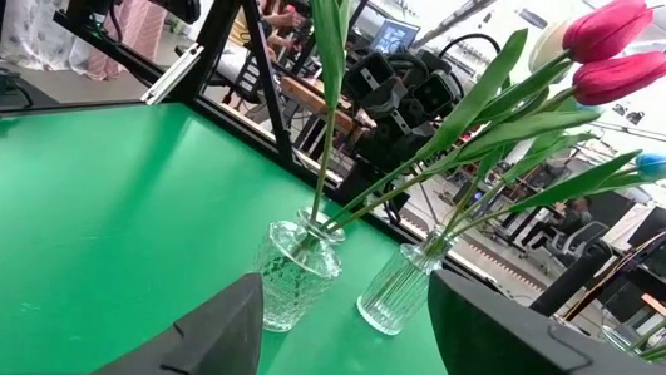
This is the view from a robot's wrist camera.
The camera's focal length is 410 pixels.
In this image, the pink tulip near <610, 79> sits on the gripper's right.
In this camera frame, the fingers aim at the pink tulip near <610, 79> once they move up.
